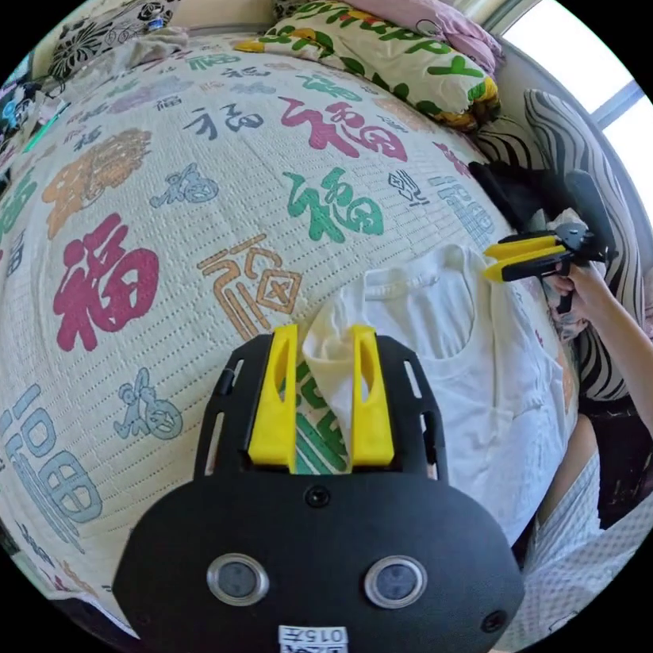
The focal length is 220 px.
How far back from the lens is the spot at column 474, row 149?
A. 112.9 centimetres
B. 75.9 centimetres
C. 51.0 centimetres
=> C
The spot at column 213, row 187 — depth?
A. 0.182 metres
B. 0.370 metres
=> A
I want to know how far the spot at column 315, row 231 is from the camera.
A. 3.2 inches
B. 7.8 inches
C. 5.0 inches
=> B
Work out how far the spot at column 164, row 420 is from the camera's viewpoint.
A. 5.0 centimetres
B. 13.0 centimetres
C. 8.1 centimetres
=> B
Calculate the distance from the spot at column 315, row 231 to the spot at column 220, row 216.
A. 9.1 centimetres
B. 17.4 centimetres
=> A
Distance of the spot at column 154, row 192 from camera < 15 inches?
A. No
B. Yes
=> B
